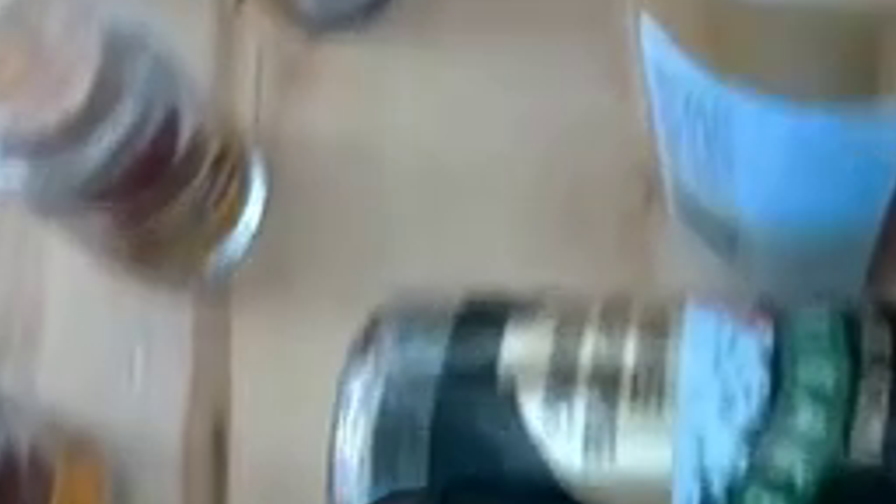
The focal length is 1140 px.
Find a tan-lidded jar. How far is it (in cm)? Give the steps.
Position in the image: (89, 138)
Endpoints: (63, 219), (154, 42)
Span in pixels = √((154 − 63)² + (219 − 42)²) = 199 px
True span ≈ 3.7 cm
Depth = focal length × true span ÷ span in pixels = 1140 × 3.7 ÷ 199 = 21.2 cm
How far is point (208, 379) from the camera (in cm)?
23.9
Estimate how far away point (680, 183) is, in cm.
19.1
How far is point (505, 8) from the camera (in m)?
0.255
